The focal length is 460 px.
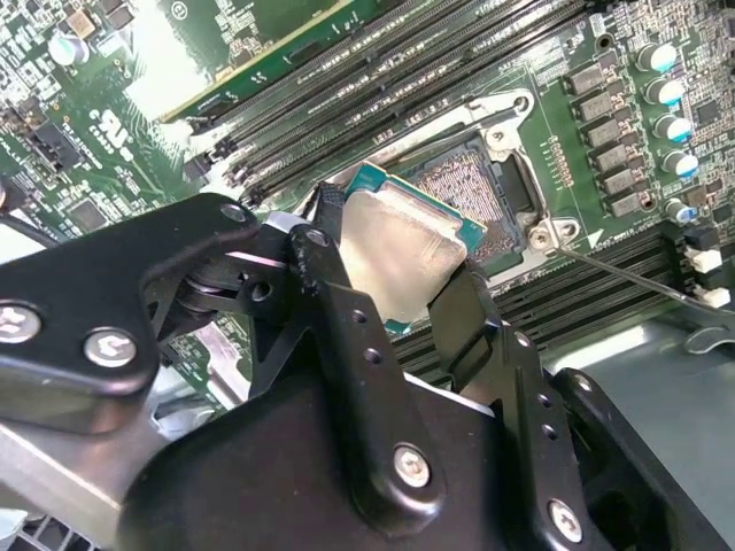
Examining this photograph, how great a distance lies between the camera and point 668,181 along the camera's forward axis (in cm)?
17.6

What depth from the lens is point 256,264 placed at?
10.2cm

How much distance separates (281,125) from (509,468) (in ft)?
0.440

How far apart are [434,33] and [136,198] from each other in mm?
128

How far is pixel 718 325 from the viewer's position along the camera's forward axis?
0.190 m

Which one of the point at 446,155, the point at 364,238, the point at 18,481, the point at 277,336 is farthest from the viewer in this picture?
the point at 446,155

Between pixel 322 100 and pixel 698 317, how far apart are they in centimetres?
18.4

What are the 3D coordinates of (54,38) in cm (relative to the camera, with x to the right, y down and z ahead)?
(-10.0, -7.6, 14.6)

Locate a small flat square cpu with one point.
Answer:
(403, 257)

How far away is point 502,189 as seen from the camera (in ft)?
0.570

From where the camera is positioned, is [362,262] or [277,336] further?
[362,262]

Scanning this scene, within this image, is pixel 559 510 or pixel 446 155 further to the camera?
pixel 446 155

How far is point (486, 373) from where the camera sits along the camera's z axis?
4.36 inches

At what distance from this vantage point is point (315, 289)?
0.298ft

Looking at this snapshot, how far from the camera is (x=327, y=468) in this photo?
0.063 metres

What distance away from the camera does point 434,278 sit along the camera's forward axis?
149 mm

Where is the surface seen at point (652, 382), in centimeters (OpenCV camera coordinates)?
(12.0, 4.6, 18.9)
